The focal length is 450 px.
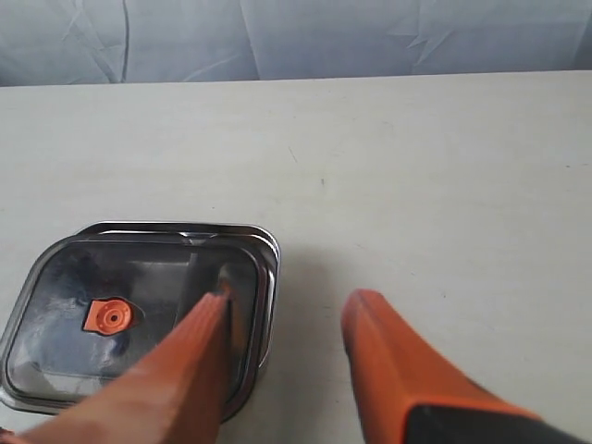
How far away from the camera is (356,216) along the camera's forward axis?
508mm

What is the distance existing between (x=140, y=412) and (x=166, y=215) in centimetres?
48.9

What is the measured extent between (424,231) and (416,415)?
0.44 metres

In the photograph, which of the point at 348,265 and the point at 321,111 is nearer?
the point at 348,265

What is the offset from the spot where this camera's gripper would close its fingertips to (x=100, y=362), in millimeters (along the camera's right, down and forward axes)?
(-159, 99, 258)

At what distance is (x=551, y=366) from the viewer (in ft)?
1.32

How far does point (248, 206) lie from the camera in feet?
1.74

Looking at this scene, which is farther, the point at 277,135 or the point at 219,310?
the point at 277,135

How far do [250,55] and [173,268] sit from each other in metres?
0.42

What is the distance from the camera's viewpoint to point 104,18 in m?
0.69

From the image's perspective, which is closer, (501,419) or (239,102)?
(501,419)

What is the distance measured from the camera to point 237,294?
0.40m

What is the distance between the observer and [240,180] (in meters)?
0.55

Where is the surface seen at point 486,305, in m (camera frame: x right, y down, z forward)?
(0.183, 0.098, 0.439)

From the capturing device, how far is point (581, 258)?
1.492 ft

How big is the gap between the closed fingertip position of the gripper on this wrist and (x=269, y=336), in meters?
0.28

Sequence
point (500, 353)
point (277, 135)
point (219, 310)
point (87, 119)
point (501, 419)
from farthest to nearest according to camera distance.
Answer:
point (87, 119) → point (277, 135) → point (500, 353) → point (219, 310) → point (501, 419)

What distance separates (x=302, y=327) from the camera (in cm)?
44.5

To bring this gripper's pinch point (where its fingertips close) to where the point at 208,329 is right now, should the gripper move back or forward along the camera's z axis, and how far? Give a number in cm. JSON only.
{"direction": "back", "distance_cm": 2.8}

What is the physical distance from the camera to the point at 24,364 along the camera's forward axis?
38.7 cm

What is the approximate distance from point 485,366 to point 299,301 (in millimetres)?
179

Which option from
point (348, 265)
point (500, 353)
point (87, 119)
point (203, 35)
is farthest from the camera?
point (203, 35)

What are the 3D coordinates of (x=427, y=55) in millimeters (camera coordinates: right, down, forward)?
(203, -225, 698)

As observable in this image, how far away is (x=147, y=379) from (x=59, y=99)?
0.70m

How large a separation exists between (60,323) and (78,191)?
0.715 ft

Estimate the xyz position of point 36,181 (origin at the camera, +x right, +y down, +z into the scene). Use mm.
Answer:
(-329, -28, 587)

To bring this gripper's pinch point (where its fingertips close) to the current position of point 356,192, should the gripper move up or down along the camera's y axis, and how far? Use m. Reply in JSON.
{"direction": "up", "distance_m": 0.044}
